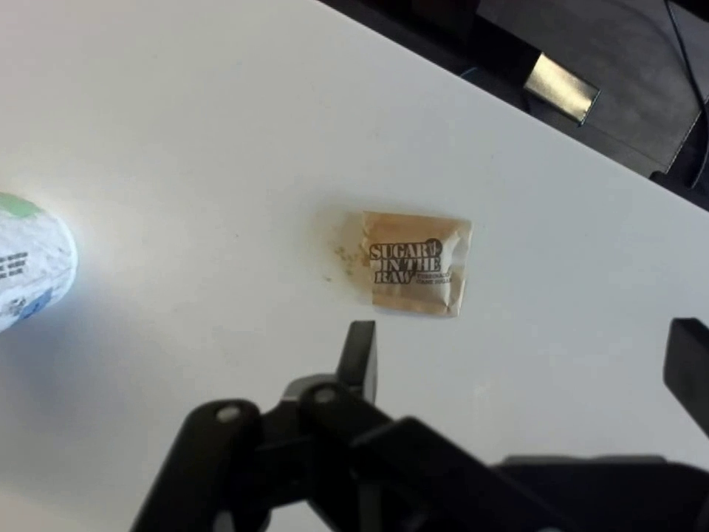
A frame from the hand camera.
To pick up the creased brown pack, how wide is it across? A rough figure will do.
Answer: Approximately 5 cm.
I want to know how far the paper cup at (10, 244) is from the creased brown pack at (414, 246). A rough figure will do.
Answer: About 17 cm, straight-line.
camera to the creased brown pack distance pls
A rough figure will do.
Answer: Its depth is about 26 cm.
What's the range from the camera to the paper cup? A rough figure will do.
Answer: 22 cm.
